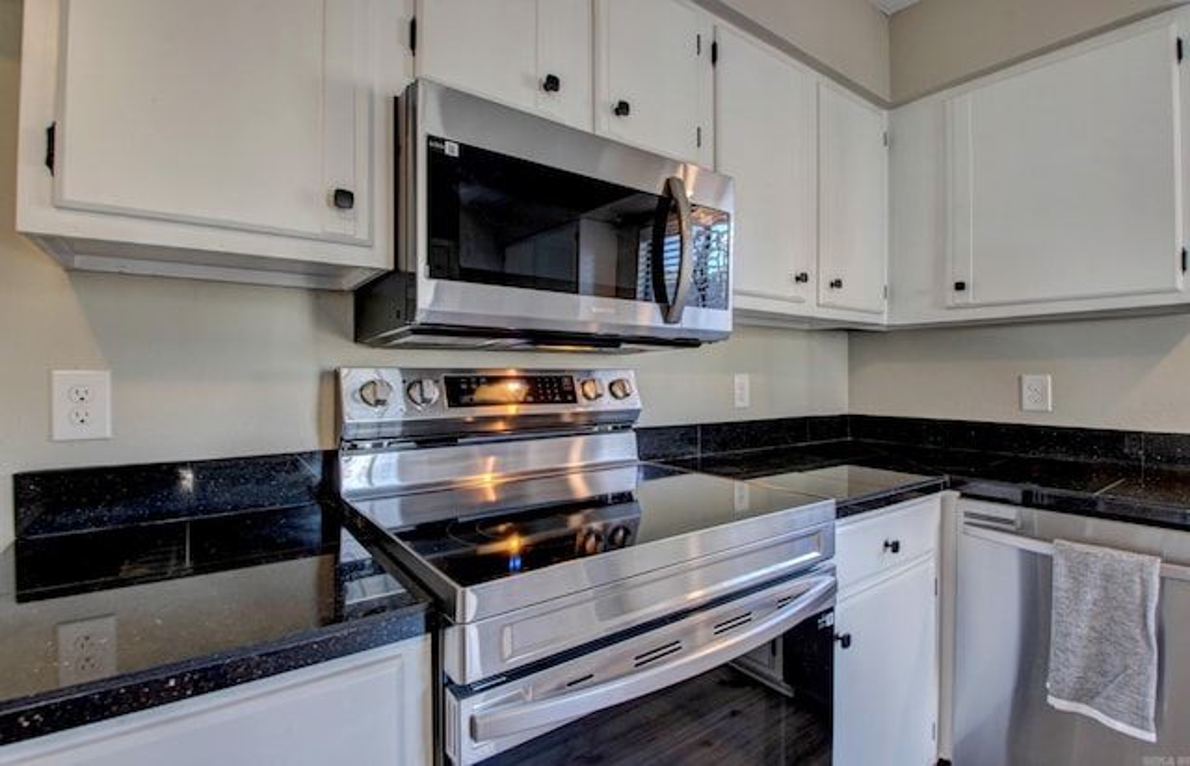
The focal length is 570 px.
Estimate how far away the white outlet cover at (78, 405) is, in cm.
98.3
